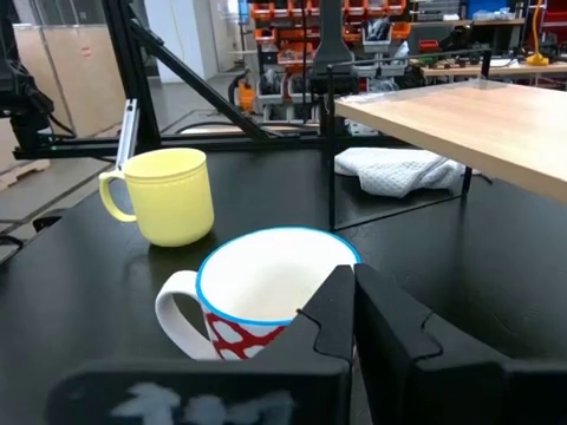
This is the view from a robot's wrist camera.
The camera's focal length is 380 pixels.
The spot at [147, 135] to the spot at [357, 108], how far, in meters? They're about 0.507 m apart.
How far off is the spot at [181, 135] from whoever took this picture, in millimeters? About 772 mm.
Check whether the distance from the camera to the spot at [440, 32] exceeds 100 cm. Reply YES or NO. YES.
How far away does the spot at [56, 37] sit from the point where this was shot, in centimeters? Somewhere near 309.1 cm.
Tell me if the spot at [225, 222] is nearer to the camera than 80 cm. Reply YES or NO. YES.
